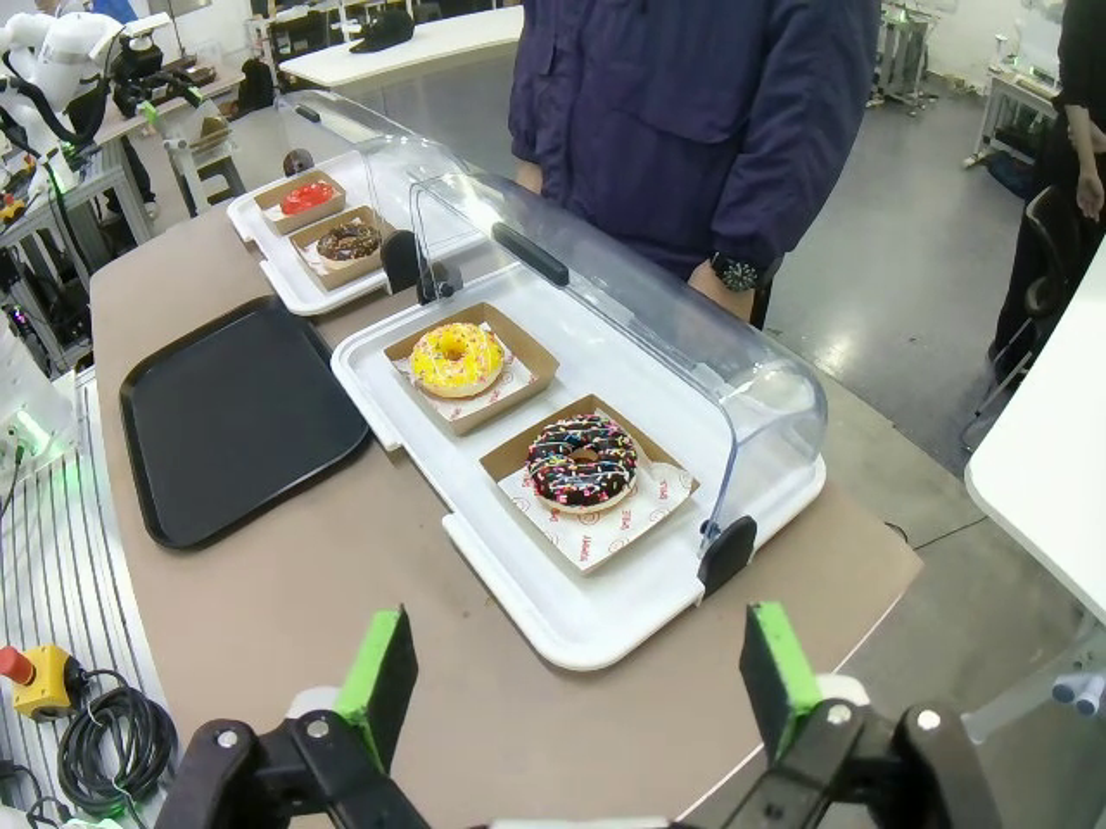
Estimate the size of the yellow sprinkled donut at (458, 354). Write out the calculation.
True size ≈ 9.5 cm
Edge pixels: (410, 360), (502, 360)
Apparent size = 502 - 410 = 92 px
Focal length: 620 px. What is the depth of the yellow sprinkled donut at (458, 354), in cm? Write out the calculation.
Depth = focal length × true size / apparent size = 620 × 9.5 / 92 = 64.0 cm
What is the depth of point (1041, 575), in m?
1.342
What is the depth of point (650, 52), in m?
0.594
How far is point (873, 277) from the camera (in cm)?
231.5
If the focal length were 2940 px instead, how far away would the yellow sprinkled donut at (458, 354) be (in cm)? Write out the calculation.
Depth = focal length × true size / apparent size = 2940 × 9.5 / 92 = 303.6 cm
